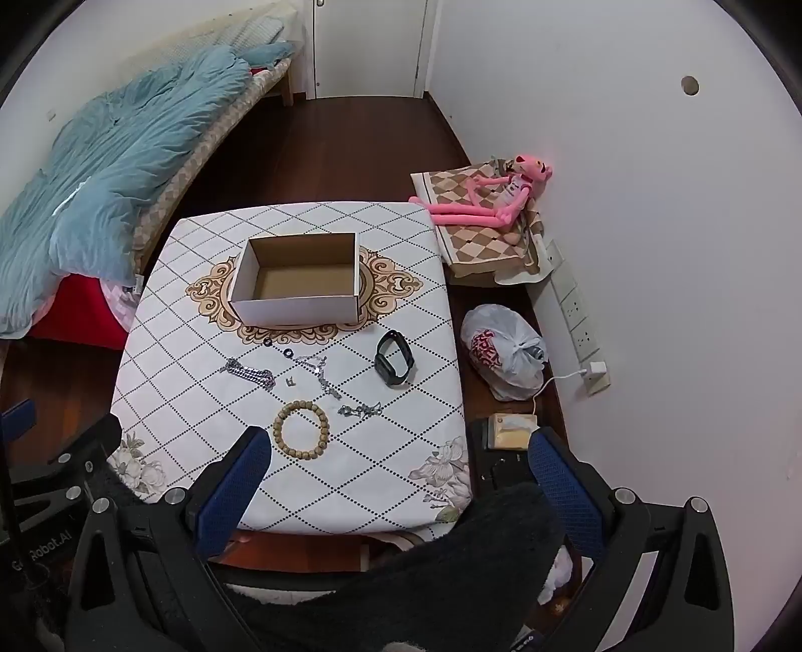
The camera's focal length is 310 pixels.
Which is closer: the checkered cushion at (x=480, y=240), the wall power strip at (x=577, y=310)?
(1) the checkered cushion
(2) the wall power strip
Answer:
2
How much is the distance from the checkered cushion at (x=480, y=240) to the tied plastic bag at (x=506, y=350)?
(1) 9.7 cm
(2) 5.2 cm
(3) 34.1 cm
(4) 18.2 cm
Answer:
3
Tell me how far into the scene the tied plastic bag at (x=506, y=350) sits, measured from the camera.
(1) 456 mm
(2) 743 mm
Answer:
2
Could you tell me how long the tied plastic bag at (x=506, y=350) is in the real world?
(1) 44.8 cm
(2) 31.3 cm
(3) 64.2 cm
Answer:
2
